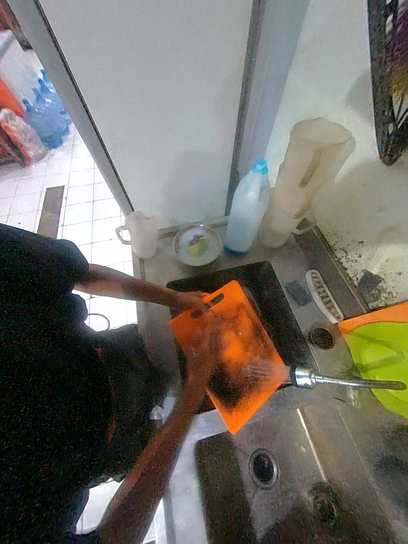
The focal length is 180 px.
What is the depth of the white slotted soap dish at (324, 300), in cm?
70.2
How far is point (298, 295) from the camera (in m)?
0.719
